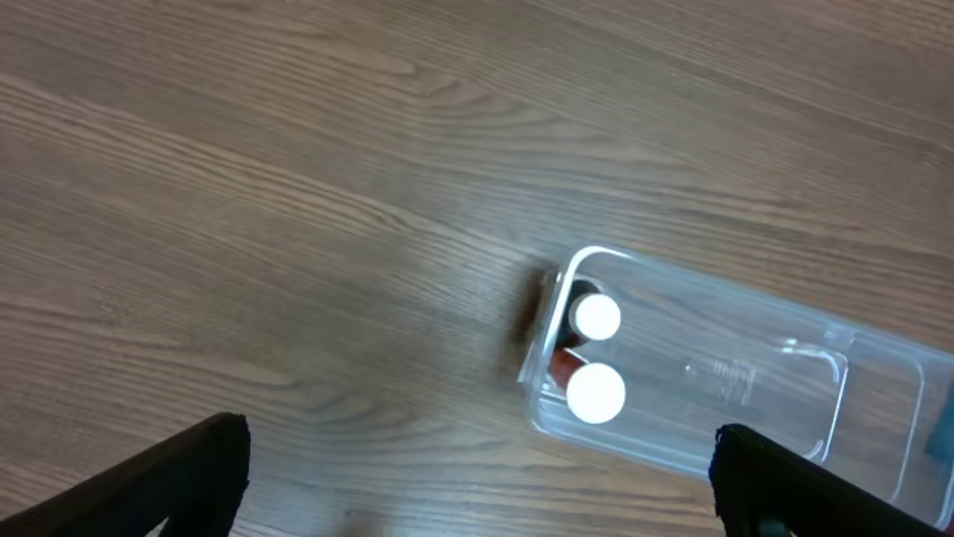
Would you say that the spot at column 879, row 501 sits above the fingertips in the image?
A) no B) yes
A
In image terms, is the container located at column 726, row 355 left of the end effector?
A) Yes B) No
B
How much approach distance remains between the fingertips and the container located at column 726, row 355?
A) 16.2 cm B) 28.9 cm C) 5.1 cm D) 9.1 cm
B
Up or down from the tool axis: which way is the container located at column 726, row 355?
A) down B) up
A
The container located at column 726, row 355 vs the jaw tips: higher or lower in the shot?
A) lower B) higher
B
